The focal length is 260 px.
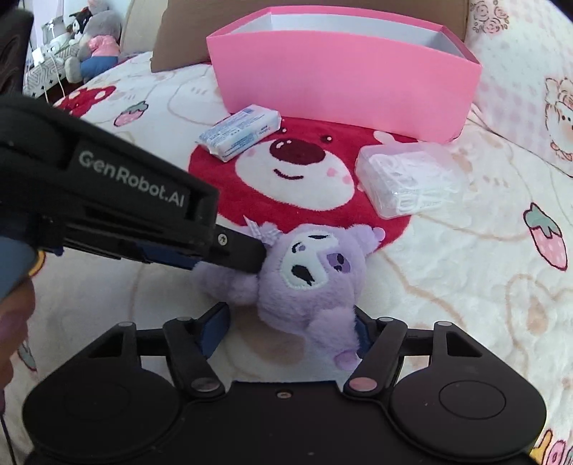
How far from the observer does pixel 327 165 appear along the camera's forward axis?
22.6 cm

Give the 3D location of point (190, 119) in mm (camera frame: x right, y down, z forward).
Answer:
(-118, -164, 299)

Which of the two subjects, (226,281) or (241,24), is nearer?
(226,281)

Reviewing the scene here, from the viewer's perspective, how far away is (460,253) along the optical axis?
0.17 meters

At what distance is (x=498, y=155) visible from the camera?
22.7 centimetres

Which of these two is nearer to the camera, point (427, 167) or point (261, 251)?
point (261, 251)

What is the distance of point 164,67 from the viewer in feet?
1.44

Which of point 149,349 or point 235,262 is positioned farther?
point 235,262

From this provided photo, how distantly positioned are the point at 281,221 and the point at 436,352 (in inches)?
5.69

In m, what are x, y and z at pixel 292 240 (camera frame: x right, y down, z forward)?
(0.005, -0.003, 0.132)

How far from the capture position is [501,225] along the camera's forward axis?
0.583ft

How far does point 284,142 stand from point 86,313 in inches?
9.05

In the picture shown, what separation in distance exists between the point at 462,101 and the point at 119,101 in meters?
0.53

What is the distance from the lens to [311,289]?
11.6cm

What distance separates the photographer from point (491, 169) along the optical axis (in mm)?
217

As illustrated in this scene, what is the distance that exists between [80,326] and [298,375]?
149 mm

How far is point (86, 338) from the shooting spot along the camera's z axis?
0.13 metres

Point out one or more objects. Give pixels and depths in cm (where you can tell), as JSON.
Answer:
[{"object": "blue-and-white tissue pack", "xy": [244, 132], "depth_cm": 23.9}, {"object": "open pink box", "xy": [340, 86], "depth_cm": 22.8}, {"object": "clear plastic case", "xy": [408, 179]}, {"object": "plush", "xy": [315, 283], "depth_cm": 11.8}]
